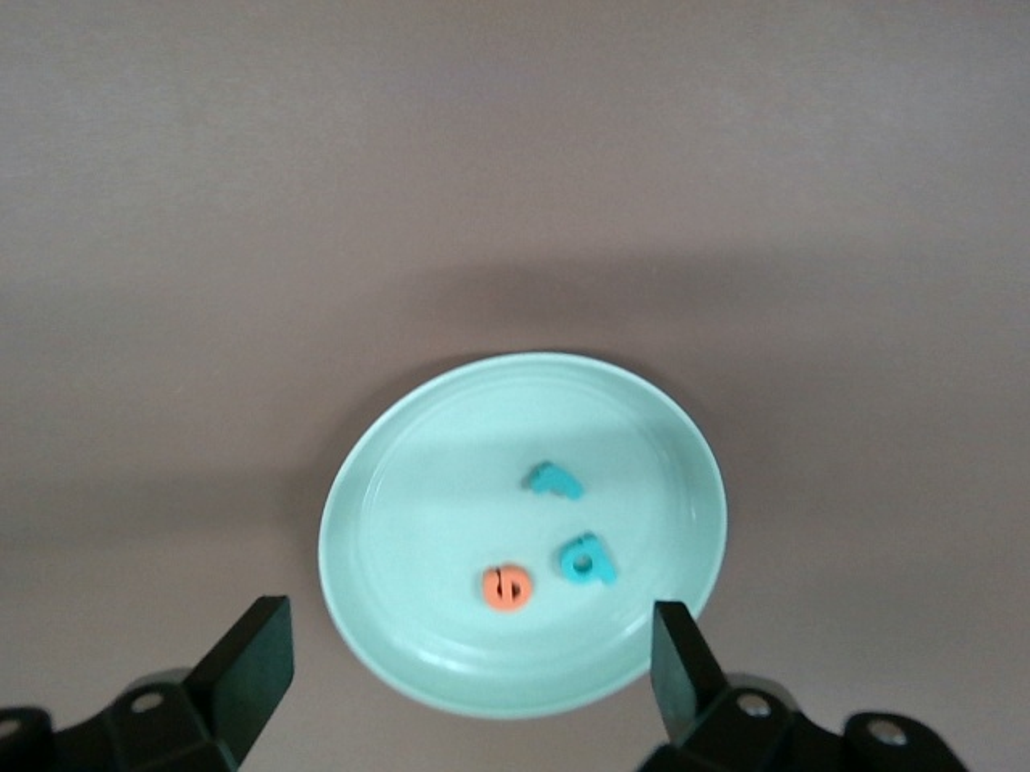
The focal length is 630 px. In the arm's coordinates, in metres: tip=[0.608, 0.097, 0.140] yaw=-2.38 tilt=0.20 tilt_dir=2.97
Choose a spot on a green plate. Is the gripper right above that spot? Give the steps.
Green plate: at (387, 483)
Spot straight below the gripper: (458, 434)
Offset right in the image ≈ -0.034 m
Offset up in the image ≈ -0.021 m
Image right, in the arm's axes = (cos(yaw), sin(yaw)) = (cos(-2.38), sin(-2.38)) = (-0.724, -0.690)
Image up, in the arm's axes = (-sin(yaw), cos(yaw)) = (0.690, -0.724)
Move = offset right * image right + offset up * image up = -0.034 * (-0.724, -0.690) + (-0.021) * (0.690, -0.724) = (0.010, 0.039) m
Target = tip + move = (0.608, 0.097) + (0.010, 0.039) = (0.618, 0.136) m
Length of the move = sqrt(0.010^2 + 0.039^2) = 0.040 m
Lined up (within 0.02 m)? 0.040 >= 0.02, so no
